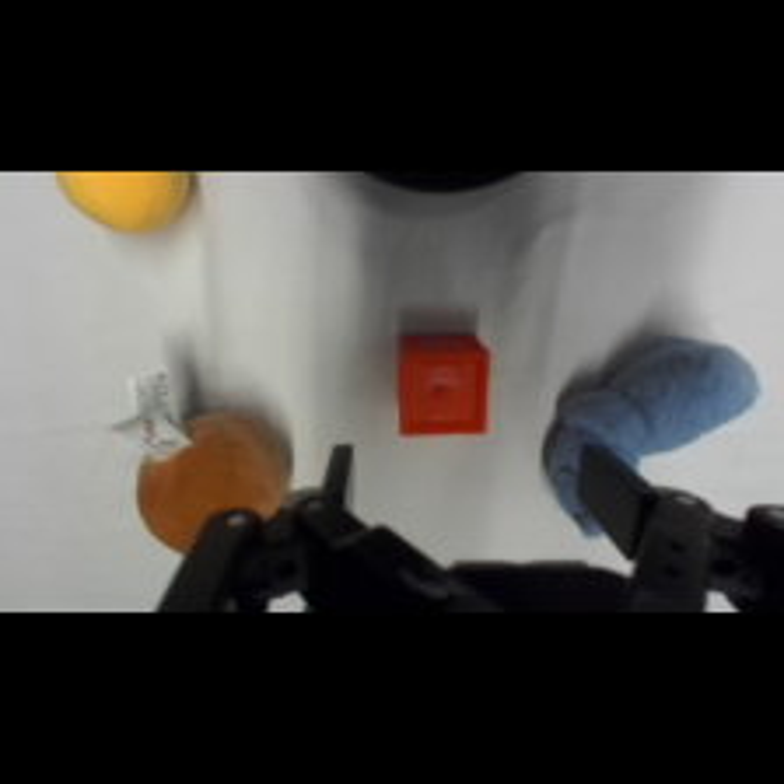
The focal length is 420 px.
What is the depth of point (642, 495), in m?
0.114
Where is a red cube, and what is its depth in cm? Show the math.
Location: (442, 383)
Endpoints: (400, 385), (484, 385)
Size in the image = 484 − 400 = 84 px
Real size ≈ 5.4 cm
Distance = focal length × real size / size in the image = 420 × 5.4 / 84 = 27.0 cm
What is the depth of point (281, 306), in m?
0.306
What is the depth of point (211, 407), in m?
0.333
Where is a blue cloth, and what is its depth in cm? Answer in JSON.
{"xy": [652, 418], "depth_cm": 26.8}
